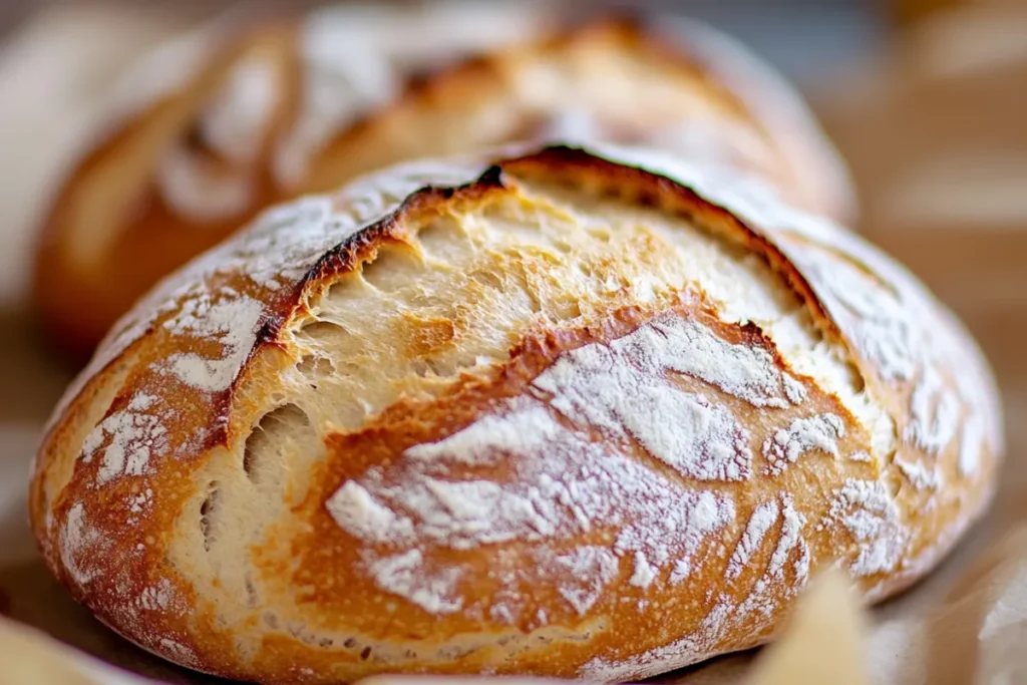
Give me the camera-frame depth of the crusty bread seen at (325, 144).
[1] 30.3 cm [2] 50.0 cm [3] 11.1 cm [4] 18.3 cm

[2]

